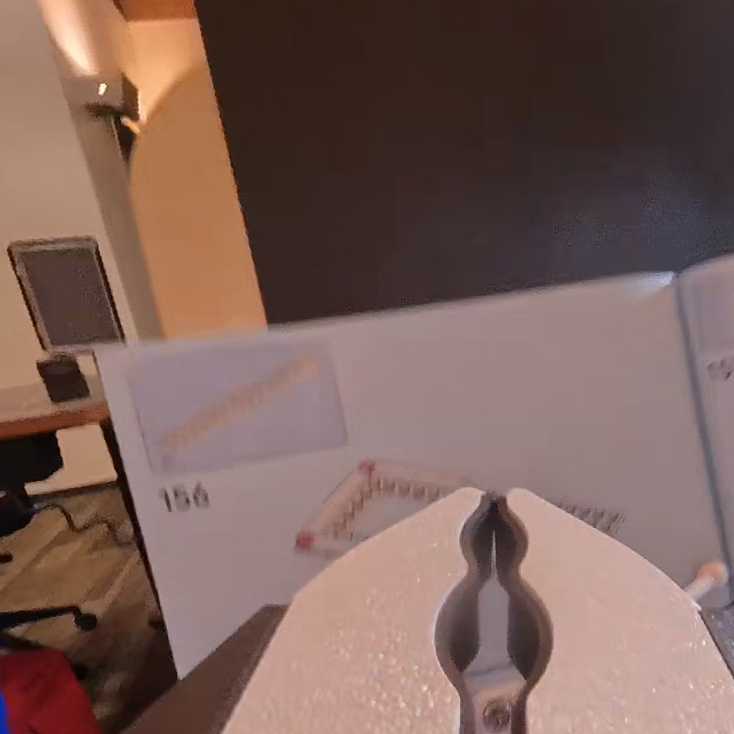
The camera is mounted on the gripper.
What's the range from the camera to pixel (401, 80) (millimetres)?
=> 257mm.
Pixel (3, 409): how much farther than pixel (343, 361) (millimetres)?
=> Around 1470mm, I think.
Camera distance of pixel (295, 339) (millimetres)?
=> I'd say 228mm.
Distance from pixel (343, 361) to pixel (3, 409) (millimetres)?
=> Roughly 1653mm.
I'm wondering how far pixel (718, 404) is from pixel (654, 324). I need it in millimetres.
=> Estimated: 36mm.
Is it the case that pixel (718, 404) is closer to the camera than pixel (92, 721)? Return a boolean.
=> True
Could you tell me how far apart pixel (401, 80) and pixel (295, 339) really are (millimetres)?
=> About 93mm, straight-line.
